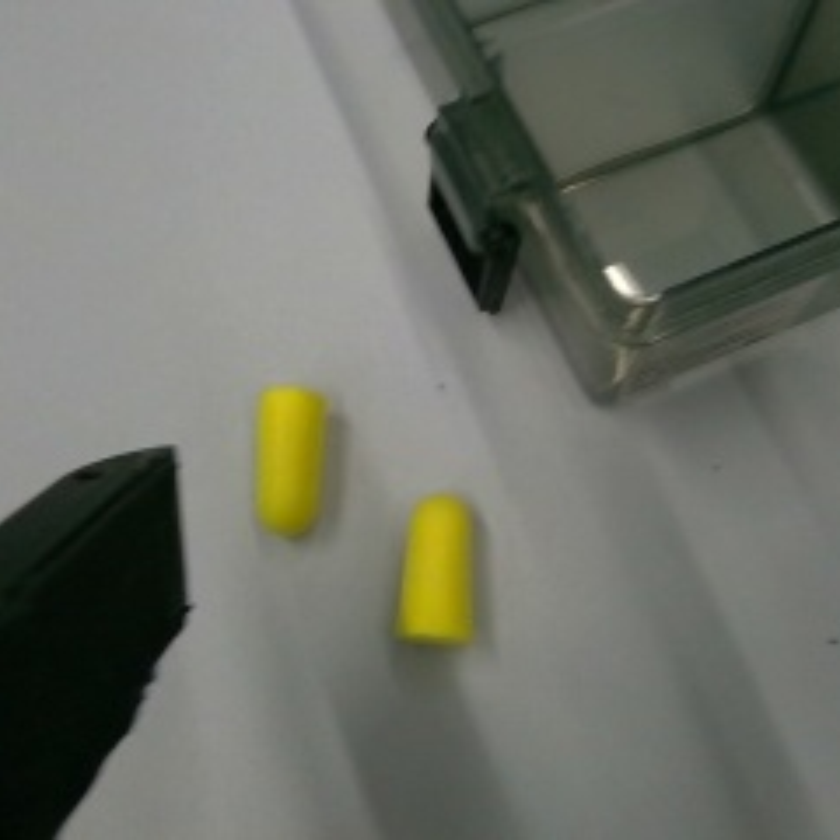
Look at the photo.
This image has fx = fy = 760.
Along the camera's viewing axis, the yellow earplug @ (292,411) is 131 millimetres out.
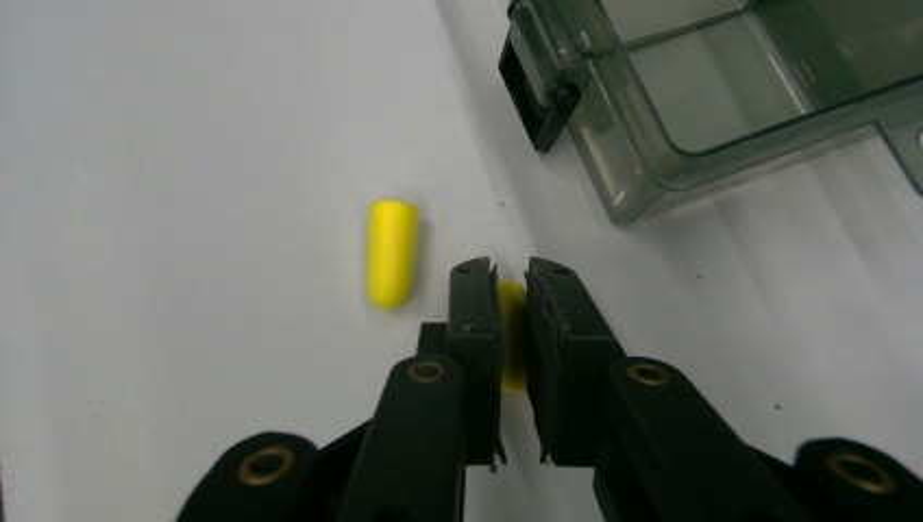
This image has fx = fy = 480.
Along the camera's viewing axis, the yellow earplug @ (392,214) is 109 millimetres out.
